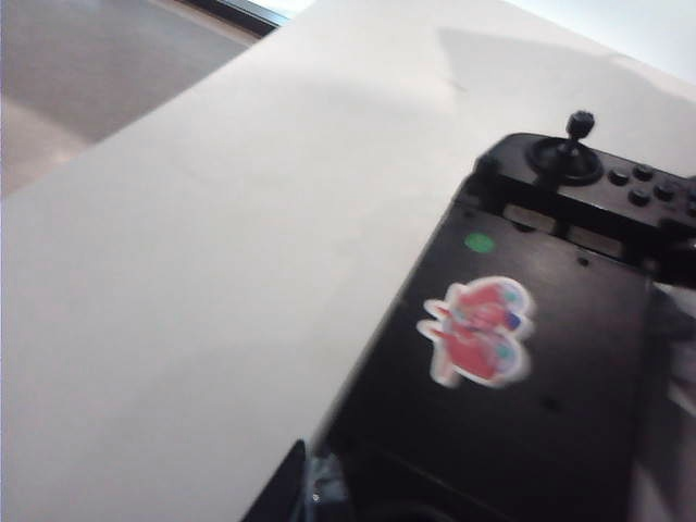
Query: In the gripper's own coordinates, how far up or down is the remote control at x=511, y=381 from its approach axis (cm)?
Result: Shift 2.5 cm down.
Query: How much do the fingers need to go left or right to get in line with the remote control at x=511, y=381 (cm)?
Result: Estimate: 5.5 cm to the right.
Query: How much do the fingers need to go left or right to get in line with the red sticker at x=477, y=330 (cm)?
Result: Estimate: 4.8 cm to the right.
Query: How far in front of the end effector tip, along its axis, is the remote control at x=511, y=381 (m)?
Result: That'd be 0.049 m.
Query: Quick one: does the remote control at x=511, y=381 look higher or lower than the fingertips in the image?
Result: The remote control at x=511, y=381 is higher in the image.
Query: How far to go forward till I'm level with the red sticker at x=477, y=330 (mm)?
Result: Something like 65 mm.
